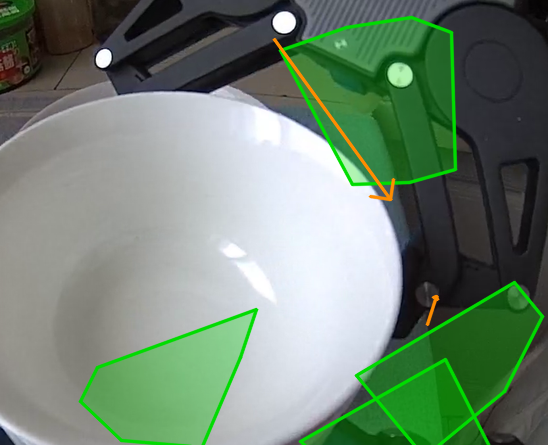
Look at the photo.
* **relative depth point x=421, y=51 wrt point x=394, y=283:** 2.8 centimeters.
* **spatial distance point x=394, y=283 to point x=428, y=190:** 4.0 centimeters.
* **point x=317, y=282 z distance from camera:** 13.6 centimeters.
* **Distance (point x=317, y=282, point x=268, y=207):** 2.7 centimeters.
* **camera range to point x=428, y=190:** 13.2 centimeters.
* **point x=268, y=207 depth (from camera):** 14.7 centimeters.
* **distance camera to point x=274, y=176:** 14.4 centimeters.
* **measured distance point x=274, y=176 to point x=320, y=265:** 2.9 centimeters.
